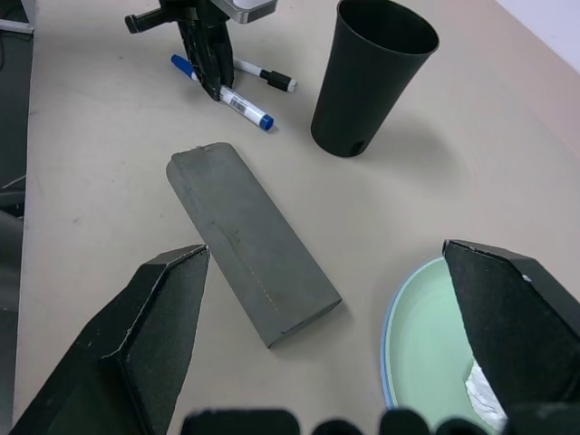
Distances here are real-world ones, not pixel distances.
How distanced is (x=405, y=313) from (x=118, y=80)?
311 millimetres

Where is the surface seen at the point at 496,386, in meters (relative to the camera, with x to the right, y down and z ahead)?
(0.047, 0.038, 0.079)

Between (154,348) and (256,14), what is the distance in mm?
276

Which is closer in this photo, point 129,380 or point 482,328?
point 129,380

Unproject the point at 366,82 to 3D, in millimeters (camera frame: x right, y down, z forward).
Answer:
(59, -100, 263)

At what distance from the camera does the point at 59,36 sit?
33.1 centimetres

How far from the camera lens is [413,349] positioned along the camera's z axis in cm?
23.9

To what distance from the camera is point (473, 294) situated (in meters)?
0.087

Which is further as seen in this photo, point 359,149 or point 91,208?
point 359,149

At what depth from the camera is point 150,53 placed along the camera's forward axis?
0.348 m

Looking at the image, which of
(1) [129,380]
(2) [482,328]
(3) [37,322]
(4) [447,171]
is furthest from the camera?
(4) [447,171]

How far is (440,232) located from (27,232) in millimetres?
314

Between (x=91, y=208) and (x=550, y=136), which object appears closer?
(x=91, y=208)

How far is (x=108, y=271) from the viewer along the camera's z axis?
0.227 meters

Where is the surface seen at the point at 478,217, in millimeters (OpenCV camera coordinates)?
(180, -1, 332)

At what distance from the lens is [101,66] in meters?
0.323

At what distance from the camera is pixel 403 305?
0.242 m

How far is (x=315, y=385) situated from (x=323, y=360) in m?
0.016

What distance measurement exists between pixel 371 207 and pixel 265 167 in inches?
3.82

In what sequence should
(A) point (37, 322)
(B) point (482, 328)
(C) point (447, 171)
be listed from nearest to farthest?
1. (B) point (482, 328)
2. (A) point (37, 322)
3. (C) point (447, 171)

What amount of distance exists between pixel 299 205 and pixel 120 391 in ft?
0.774

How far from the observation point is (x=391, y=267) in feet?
0.907

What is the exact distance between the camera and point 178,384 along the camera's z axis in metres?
0.082
